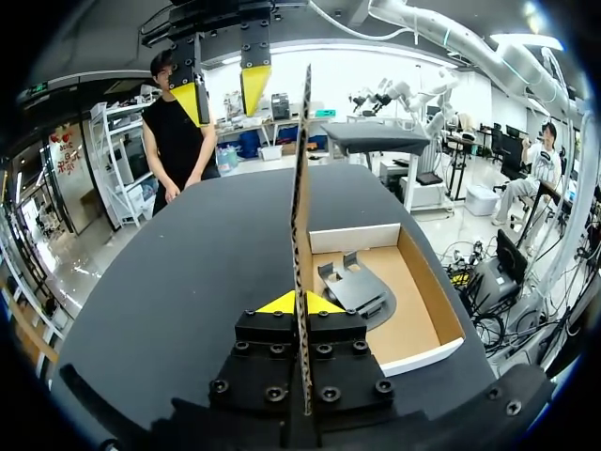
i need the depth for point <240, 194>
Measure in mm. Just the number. 523
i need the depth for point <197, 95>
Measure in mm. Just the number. 107
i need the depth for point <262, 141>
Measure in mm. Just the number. 4225
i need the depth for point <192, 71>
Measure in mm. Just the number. 97
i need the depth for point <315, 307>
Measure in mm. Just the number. 89
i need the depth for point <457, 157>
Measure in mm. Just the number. 1569
